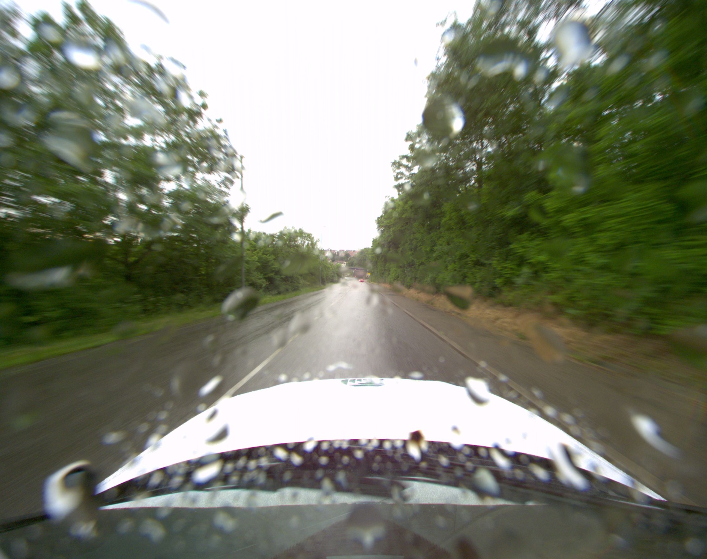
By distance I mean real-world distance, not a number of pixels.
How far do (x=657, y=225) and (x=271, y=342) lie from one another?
26.5 feet

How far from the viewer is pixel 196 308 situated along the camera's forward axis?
11690 mm

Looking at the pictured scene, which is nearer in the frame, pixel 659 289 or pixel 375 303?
pixel 659 289

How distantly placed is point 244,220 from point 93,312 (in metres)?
6.15

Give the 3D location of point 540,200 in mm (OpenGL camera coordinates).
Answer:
(5450, 2284, -7916)

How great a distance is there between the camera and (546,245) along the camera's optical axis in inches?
335

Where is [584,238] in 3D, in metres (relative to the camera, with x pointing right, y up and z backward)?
(5.37, 0.91, -6.30)

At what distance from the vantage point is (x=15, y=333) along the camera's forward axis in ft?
20.4

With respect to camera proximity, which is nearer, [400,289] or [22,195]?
[22,195]

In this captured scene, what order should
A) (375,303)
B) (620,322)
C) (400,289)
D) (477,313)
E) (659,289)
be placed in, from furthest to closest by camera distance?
(400,289) > (375,303) > (477,313) > (620,322) > (659,289)

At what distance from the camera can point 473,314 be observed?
10.5 m

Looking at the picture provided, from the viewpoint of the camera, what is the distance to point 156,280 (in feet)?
41.4

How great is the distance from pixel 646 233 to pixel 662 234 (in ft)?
1.02

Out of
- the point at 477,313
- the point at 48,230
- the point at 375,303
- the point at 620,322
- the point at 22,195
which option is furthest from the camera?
the point at 375,303

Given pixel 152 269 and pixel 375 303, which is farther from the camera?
pixel 375 303

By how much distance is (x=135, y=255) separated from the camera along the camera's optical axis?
1118cm

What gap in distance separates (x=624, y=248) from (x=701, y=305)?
5.35ft

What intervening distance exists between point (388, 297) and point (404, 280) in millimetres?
9596

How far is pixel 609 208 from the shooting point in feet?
18.8

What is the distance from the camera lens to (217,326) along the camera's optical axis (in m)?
8.65

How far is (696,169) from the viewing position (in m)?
4.34

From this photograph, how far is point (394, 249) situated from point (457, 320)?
86.0 ft

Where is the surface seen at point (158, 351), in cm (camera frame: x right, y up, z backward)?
(-810, -293, -1073)
